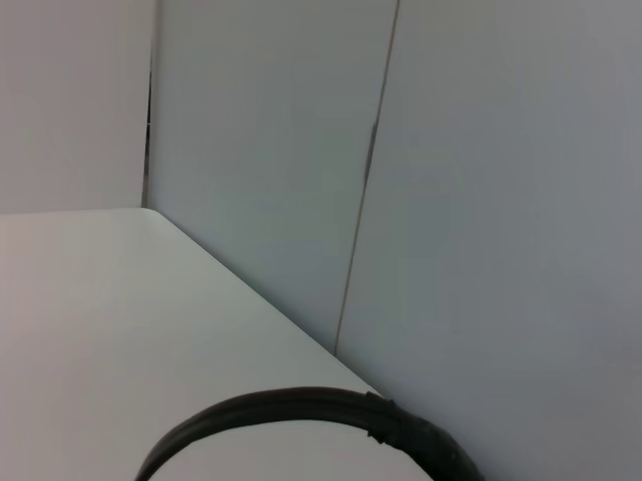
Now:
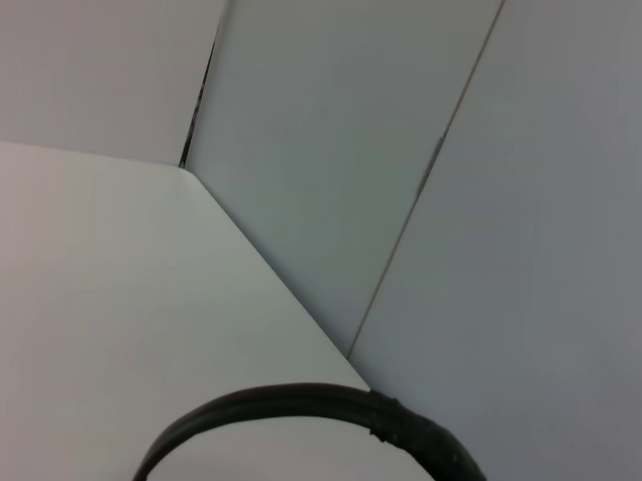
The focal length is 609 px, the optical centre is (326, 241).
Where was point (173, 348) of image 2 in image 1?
[159, 378]
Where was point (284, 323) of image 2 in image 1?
[266, 333]
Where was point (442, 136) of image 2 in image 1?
[375, 123]
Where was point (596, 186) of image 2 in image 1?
[519, 139]
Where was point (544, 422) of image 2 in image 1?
[522, 371]
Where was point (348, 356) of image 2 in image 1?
[336, 353]
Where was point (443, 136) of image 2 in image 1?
[376, 123]
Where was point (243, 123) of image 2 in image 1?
[193, 151]
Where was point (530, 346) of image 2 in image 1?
[494, 303]
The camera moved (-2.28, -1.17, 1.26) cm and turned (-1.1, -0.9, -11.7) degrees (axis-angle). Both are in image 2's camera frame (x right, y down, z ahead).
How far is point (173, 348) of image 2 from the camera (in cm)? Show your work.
Same point in image 1: (159, 378)
Lens distortion: small
With the camera's turn undone = (159, 378) rotated by (1.1, 0.9, 11.7) degrees = (147, 330)
Shift in x = 147 − 173 = -26 px
Pixels from centre = 147 − 326 = -179 px
Depth = (focal length × move right − pixels from centre × move ahead) ÷ shift = (609 × (-2.28) − (-179) × 1.26) ÷ (-26) = (-1388.52 − (-225.54)) ÷ (-26) = -1162.98 ÷ (-26) = 44.7 cm
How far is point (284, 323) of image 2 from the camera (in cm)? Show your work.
Same point in image 1: (266, 333)
Lens distortion: small
With the camera's turn undone = (266, 333) rotated by (1.1, 0.9, 11.7) degrees = (260, 308)
Shift in x = 260 − 284 = -24 px
Pixels from centre = 260 − 326 = -66 px
Depth = (focal length × move right − pixels from centre × move ahead) ÷ shift = (609 × (-2.28) − (-66) × 1.26) ÷ (-24) = (-1388.52 − (-83.16)) ÷ (-24) = -1305.36 ÷ (-24) = 54.4 cm
